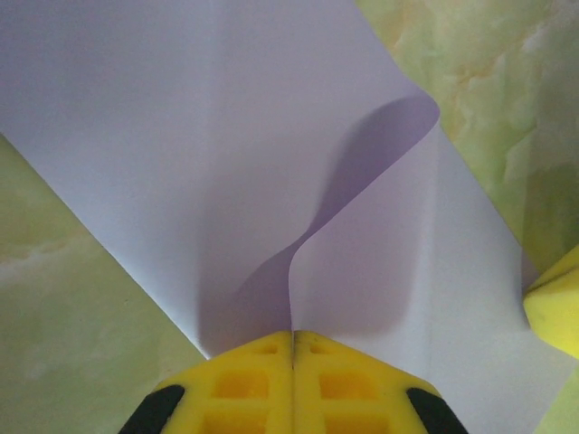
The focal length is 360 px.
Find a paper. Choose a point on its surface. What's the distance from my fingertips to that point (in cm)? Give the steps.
Where the fingertips would meet: at (293, 327), depth: about 9.5 cm
Paper: at (197, 130), depth: about 9.3 cm
Ahead = object depth - fingertip depth = 9.3 - 9.5 = -0.2 cm
Right of the fingertips: about -2.5 cm
Down from the fingertips: about -5.2 cm
Total distance = sqrt(ahead^2 + right^2 + down^2) = sqrt((-0.2)^2 + (-2.5)^2 + (-5.2)^2) = 5.8 cm
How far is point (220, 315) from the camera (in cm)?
9.2
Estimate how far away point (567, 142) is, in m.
0.133
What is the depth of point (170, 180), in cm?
9.0
